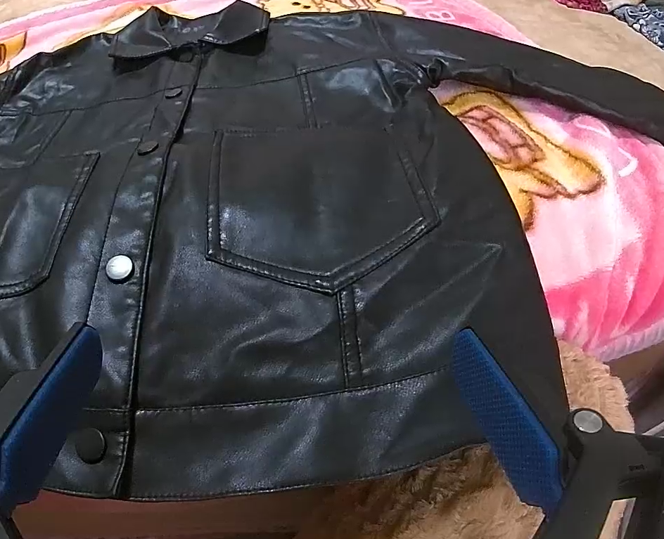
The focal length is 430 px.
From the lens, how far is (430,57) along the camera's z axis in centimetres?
36.1

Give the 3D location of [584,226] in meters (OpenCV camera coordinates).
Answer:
(0.173, -0.023, 0.257)

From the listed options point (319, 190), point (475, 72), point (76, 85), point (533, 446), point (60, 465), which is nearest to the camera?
point (533, 446)

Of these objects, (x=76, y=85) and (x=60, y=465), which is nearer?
(x=60, y=465)

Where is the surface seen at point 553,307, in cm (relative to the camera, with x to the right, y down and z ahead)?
(13.7, 2.7, 24.2)

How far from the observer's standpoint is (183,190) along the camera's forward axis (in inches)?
9.89

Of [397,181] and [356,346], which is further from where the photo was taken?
[397,181]

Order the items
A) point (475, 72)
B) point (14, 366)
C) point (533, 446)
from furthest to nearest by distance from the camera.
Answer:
point (475, 72), point (14, 366), point (533, 446)

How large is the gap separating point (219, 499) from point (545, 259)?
0.728 feet

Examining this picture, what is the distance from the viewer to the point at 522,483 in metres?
0.077

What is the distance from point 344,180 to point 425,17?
41.5 centimetres

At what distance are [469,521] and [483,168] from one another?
0.203 metres

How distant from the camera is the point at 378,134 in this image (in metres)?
0.298

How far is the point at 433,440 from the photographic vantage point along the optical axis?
17.3cm

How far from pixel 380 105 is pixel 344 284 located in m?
0.186

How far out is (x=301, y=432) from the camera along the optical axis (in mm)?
177

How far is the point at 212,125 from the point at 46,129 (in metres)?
0.179

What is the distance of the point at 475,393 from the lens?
106mm

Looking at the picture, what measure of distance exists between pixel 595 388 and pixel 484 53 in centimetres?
32.2

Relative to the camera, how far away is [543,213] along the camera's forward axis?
0.261 metres

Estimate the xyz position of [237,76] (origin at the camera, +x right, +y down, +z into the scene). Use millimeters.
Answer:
(-90, -187, 383)

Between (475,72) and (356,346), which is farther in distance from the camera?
(475,72)

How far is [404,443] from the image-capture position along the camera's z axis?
172 mm
